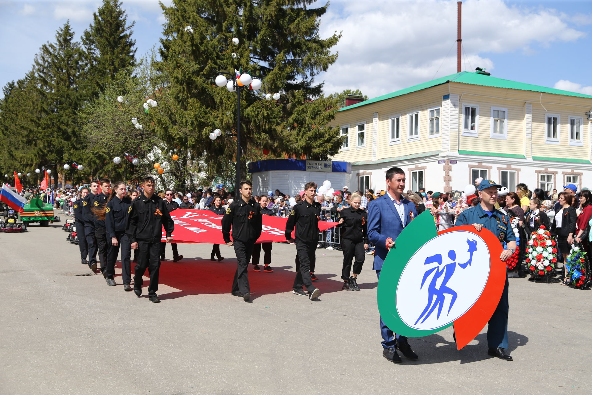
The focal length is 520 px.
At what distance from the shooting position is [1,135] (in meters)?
76.4

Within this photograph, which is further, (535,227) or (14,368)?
(535,227)

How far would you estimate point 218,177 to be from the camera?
3822 cm

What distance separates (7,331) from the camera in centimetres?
685

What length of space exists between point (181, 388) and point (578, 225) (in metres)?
9.58

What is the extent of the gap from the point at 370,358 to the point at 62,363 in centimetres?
333

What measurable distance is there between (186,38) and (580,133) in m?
24.5

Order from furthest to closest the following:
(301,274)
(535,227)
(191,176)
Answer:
(191,176)
(535,227)
(301,274)

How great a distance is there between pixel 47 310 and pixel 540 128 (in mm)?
30014

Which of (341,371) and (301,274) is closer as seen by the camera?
(341,371)

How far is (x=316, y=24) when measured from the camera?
105 ft

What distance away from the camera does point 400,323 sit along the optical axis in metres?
5.54

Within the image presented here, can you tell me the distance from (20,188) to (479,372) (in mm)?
41032

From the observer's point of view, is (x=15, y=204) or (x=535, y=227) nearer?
(x=535, y=227)

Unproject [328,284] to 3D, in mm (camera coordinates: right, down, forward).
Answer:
(707, 1886, 11352)

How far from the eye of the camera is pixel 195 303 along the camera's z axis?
9070mm

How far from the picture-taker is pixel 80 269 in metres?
12.9

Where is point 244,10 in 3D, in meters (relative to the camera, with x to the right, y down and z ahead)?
(-2.94, -10.71, 29.97)

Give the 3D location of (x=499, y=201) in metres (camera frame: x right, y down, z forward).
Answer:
(4.86, 0.09, 12.48)

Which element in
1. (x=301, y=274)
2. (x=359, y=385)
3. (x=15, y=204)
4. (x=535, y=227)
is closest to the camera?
(x=359, y=385)

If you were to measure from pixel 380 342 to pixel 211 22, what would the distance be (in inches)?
1121

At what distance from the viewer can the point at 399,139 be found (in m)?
32.4

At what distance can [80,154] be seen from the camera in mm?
52219
